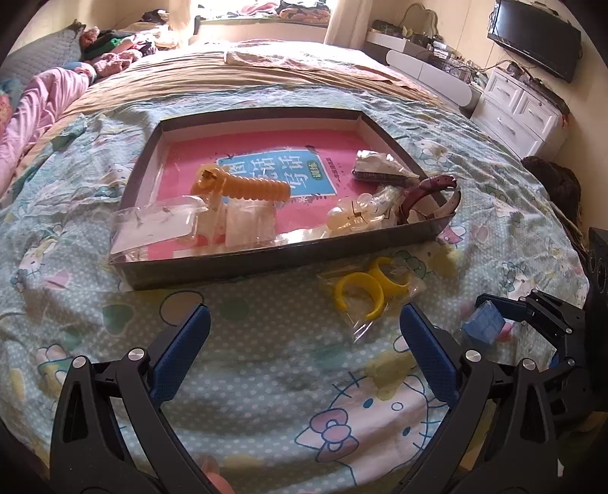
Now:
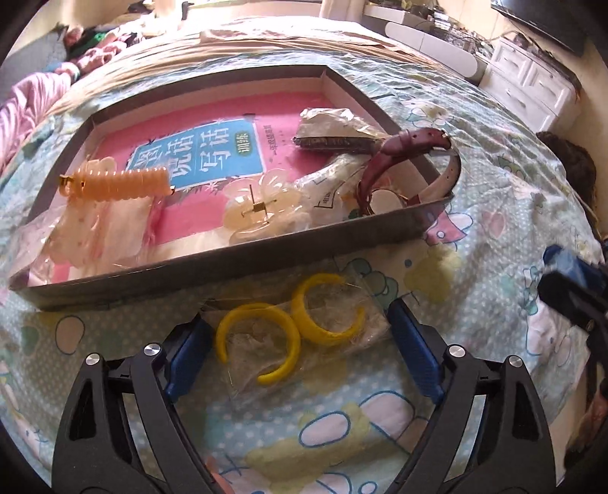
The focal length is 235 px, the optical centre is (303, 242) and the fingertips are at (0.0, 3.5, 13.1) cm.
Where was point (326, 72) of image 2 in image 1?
[362, 116]
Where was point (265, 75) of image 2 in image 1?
[316, 114]
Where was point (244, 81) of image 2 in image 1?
[297, 117]
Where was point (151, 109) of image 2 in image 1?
[219, 127]
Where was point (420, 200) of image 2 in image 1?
[434, 216]
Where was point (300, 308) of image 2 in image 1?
[380, 275]
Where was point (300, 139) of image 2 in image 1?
[357, 172]
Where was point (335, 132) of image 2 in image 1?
[382, 170]
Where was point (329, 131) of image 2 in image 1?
[378, 169]
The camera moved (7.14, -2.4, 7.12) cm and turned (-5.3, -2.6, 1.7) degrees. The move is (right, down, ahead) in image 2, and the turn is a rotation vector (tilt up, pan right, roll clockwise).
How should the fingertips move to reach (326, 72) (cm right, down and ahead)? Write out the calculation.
Match in image 1: (362, 116)
Lens distortion: too large to triangulate
Depth ≈ 22.8 cm
Right of the camera ≈ 2.8 cm
Down from the camera ≈ -20.6 cm
From the fingertips = (right, down, depth) - fingertips = (2.8, -20.6, 22.8) - (0.0, 3.5, 13.1) = (2.8, -24.1, 9.7) cm
Would closing now pinch that exact spot? no
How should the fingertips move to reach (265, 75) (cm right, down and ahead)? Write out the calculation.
Match in image 1: (316, 114)
Lens distortion: too large to triangulate
Depth ≈ 21.8 cm
Right of the camera ≈ -4.4 cm
Down from the camera ≈ -19.4 cm
From the fingertips = (right, down, depth) - fingertips = (-4.4, -19.4, 21.8) - (0.0, 3.5, 13.1) = (-4.4, -22.9, 8.7) cm
Would closing now pinch that exact spot? no
